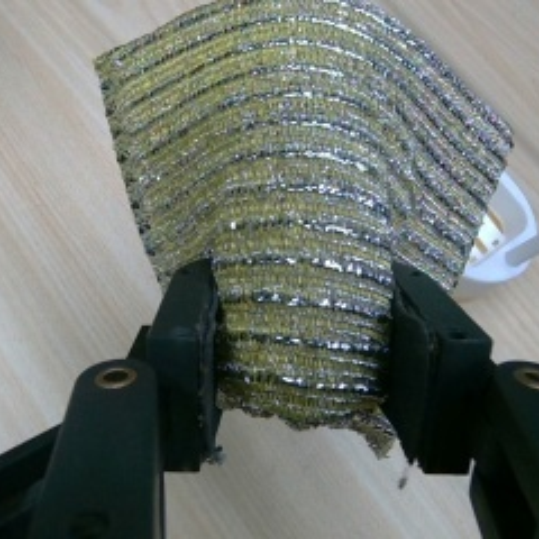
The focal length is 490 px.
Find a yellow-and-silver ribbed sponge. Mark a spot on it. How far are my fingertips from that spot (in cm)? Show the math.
Where the fingertips would meet: pixel (291, 297), depth ~ 11.2 cm
Yellow-and-silver ribbed sponge: pixel (311, 147), depth ~ 9.1 cm
Forward = object depth - fingertip depth = 9.1 - 11.2 = -2.1 cm
Right of the fingertips ~ 0.2 cm
Down from the fingertips ~ -2.9 cm
Distance = sqrt(forward**2 + right**2 + down**2) = sqrt((-2.1)**2 + 0.2**2 + (-2.9)**2) = 3.6 cm
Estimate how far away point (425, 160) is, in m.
0.108
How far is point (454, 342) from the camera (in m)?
0.072
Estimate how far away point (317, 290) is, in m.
0.085
